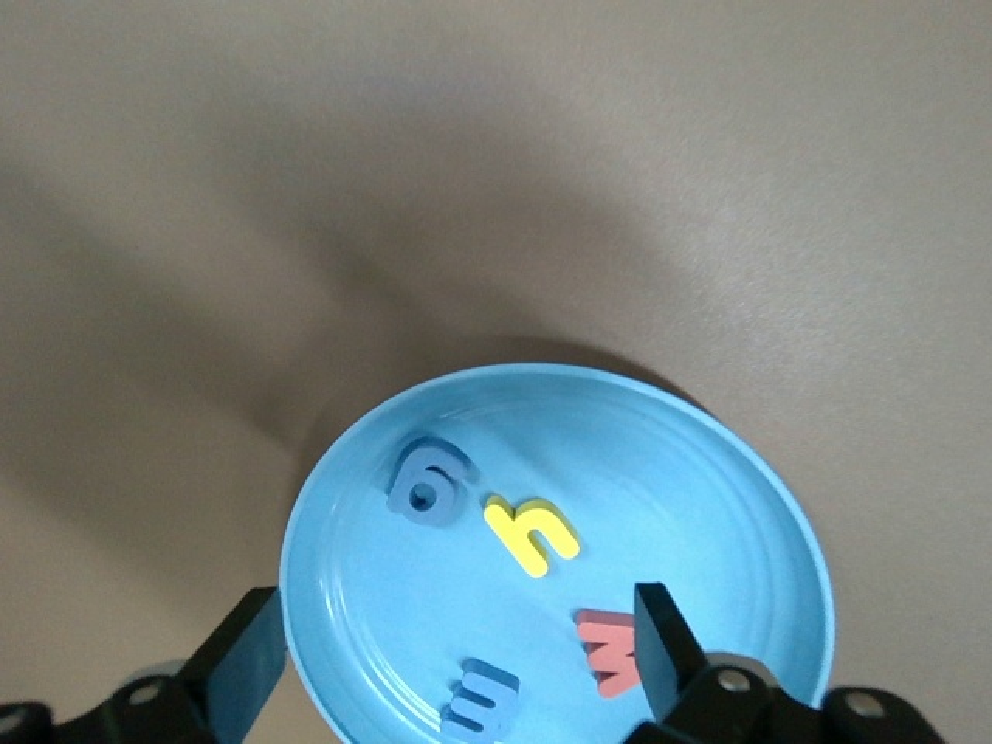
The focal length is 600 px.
- What lateral and vertical jog brings the TCP onto the line toward the blue plate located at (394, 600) in centimetres?
- left by 3 centimetres, down by 4 centimetres
- Give me the fingertip distance to the yellow letter. Answer in centimetres.
- ~6 centimetres
- How far is the blue plate beyond where the jaws currently end, along the gripper axis in centimetres?
- ~7 centimetres
